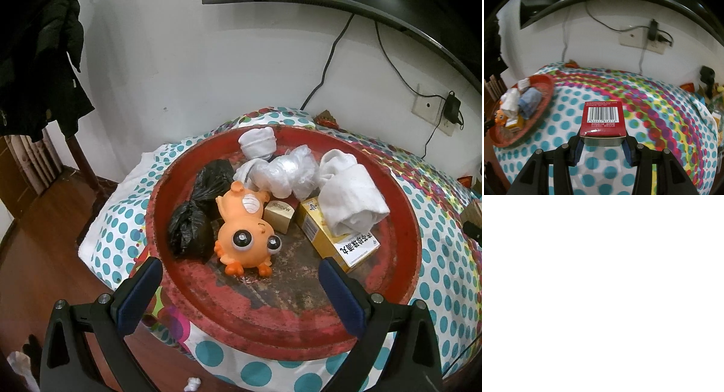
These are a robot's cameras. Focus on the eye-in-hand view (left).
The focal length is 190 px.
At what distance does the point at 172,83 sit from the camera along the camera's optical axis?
1.532 feet

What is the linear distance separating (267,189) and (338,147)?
0.192 meters

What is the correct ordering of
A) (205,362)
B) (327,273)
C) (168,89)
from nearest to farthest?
1. (327,273)
2. (205,362)
3. (168,89)

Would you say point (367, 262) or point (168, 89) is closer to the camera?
point (367, 262)

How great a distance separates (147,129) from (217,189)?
649 mm

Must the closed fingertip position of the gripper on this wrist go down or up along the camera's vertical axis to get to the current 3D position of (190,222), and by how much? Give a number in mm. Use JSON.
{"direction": "up", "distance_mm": 19}

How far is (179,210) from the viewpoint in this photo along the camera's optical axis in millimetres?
177

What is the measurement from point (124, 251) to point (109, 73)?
718 mm

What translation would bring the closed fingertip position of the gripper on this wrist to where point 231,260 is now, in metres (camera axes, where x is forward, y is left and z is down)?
(0.014, 0.007, 0.010)

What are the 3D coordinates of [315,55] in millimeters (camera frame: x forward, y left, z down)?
(296, -172, -343)

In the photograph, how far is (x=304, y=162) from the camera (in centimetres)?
16.6

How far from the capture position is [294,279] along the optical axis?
0.160 metres

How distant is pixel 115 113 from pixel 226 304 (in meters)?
0.888

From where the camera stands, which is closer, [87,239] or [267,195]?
[267,195]

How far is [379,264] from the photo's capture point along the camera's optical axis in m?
0.159

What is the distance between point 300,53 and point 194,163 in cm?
36.1

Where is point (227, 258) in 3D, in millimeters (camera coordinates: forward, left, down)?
(145, 10, 43)

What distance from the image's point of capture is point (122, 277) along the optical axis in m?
0.295

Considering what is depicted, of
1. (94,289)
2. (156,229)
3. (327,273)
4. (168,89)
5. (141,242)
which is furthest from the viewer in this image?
(94,289)

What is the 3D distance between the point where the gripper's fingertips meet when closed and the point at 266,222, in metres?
0.041

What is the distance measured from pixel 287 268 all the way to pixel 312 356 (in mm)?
94

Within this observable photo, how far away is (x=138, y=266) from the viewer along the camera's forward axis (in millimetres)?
170

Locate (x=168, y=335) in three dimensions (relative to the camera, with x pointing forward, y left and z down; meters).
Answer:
(0.249, 0.124, 0.228)

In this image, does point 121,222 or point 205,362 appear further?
point 121,222

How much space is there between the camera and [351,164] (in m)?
0.149

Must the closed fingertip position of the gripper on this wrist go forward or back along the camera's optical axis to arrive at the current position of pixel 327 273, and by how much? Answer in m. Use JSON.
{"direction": "back", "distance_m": 0.039}

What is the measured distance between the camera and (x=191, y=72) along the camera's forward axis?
427 mm
